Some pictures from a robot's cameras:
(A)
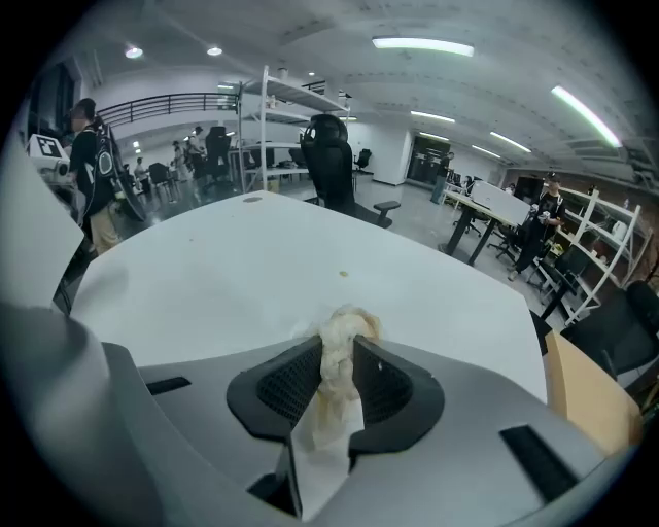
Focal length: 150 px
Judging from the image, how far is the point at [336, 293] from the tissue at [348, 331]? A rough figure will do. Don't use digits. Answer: sixty-nine millimetres
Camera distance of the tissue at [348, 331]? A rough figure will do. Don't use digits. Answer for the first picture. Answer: one hundred six millimetres
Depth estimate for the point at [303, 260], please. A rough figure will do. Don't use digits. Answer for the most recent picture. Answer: two hundred thirteen millimetres
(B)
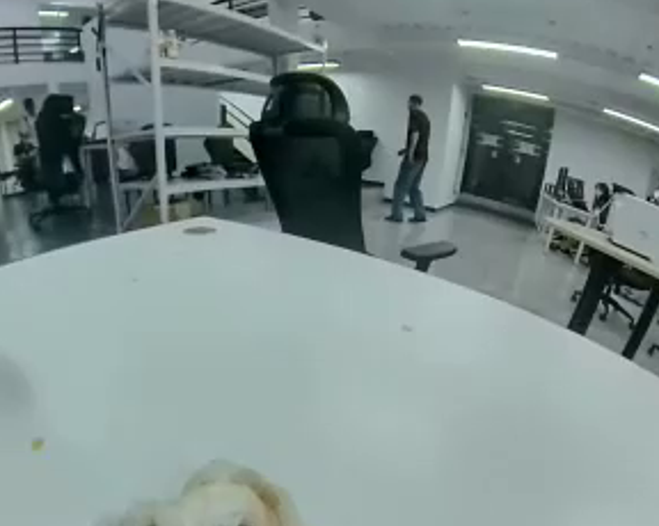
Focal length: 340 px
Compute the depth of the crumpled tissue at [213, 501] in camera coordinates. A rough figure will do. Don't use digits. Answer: eighty-six millimetres
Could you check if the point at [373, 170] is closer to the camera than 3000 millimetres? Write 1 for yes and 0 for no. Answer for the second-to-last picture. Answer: 0
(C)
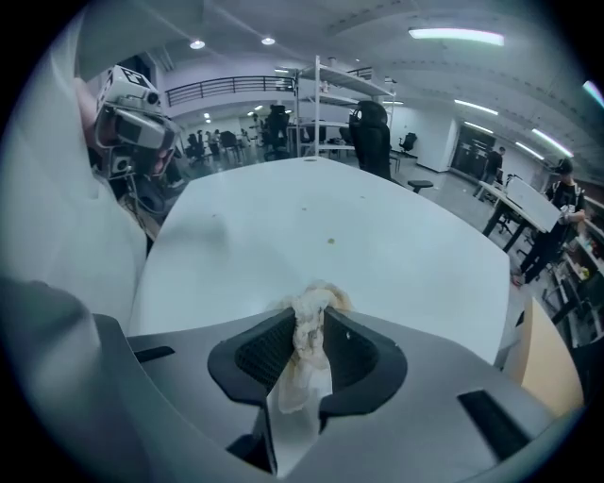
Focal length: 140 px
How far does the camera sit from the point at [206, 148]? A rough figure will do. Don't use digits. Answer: three thousand nine hundred three millimetres
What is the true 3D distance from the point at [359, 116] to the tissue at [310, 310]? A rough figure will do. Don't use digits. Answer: one thousand one hundred twenty-five millimetres
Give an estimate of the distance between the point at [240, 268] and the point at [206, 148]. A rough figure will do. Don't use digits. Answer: six thousand one hundred twenty-six millimetres
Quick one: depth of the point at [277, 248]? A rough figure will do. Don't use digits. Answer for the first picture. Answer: two hundred thirty-two millimetres
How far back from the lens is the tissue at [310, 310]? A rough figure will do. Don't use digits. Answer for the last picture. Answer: one hundred one millimetres
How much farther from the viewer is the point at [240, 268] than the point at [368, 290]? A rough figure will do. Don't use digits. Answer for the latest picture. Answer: twenty-two millimetres
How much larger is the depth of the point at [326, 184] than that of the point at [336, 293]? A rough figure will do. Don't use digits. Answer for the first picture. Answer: six hundred ninety-three millimetres
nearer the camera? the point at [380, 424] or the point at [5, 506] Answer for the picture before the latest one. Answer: the point at [5, 506]
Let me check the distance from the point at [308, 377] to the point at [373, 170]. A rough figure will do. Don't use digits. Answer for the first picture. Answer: seven thousand fifteen millimetres
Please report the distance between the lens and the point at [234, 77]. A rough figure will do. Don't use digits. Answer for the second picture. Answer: two thousand four hundred sixty-five millimetres
